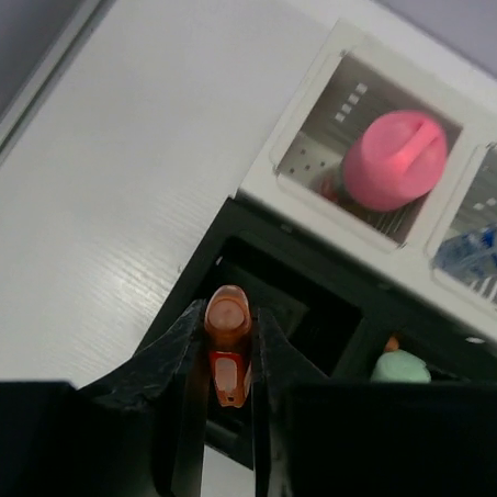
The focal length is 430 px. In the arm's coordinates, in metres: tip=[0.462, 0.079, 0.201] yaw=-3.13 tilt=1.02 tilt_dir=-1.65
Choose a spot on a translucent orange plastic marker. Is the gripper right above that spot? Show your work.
Translucent orange plastic marker: pixel (228, 315)
Going straight down, the gripper lands at: (231, 315)
Error right in the picture ≈ -0.004 m
Error up in the picture ≈ 0.000 m
Picture right, in the arm's axes = (cos(yaw), sin(yaw)) = (cos(-3.13), sin(-3.13)) = (-1.000, -0.012)
Picture up, in the arm's axes = (-sin(yaw), cos(yaw)) = (0.012, -1.000)
Move = error right · picture right + error up · picture up = -0.004 · (-1.000, -0.012) + 0.000 · (0.012, -1.000) = (0.004, 0.000) m
Goal = tip + move = (0.462, 0.079) + (0.004, 0.000) = (0.466, 0.079) m
Distance to move = √(0.004² + 0.000²) = 0.004 m
Lined up (within 0.02 m)? 0.004 < 0.02, so yes
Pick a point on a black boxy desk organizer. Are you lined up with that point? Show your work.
Black boxy desk organizer: pixel (272, 258)
Going straight down, the gripper lands at: (231, 315)
Error right in the picture ≈ 0.026 m
Error up in the picture ≈ 0.030 m
Picture right, in the arm's axes = (cos(yaw), sin(yaw)) = (cos(-3.13), sin(-3.13)) = (-1.000, -0.012)
Picture up, in the arm's axes = (-sin(yaw), cos(yaw)) = (0.012, -1.000)
Move = error right · picture right + error up · picture up = 0.026 · (-1.000, -0.012) + 0.030 · (0.012, -1.000) = (-0.026, -0.030) m
Goal = tip + move = (0.462, 0.079) + (-0.026, -0.030) = (0.436, 0.049) m
Distance to move = √((-0.026)² + (-0.030)²) = 0.040 m
Lined up (within 0.02 m)? 0.040 ≥ 0.02, so no
